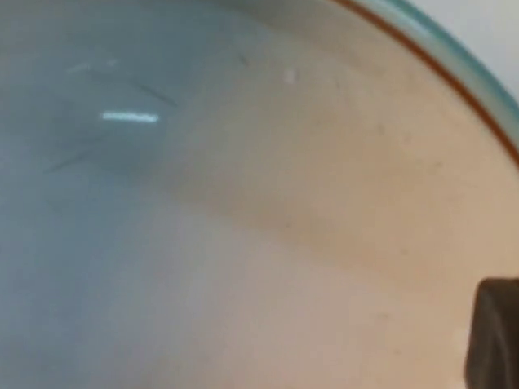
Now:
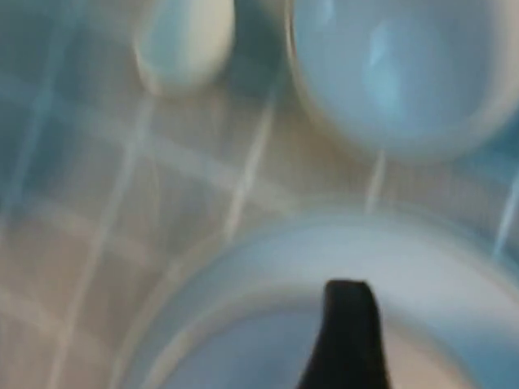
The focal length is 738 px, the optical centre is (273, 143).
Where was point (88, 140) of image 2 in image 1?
out of view
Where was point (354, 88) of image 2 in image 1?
out of view
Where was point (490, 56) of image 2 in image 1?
out of view
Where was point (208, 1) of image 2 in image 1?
out of view
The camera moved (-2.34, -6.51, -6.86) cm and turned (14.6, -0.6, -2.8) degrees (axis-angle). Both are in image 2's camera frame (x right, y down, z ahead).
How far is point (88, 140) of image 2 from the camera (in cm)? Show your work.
Match in image 1: out of view, so can't triangulate
Depth ~ 30.9 cm
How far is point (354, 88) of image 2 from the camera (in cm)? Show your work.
Match in image 1: out of view, so can't triangulate
Depth ~ 28.5 cm
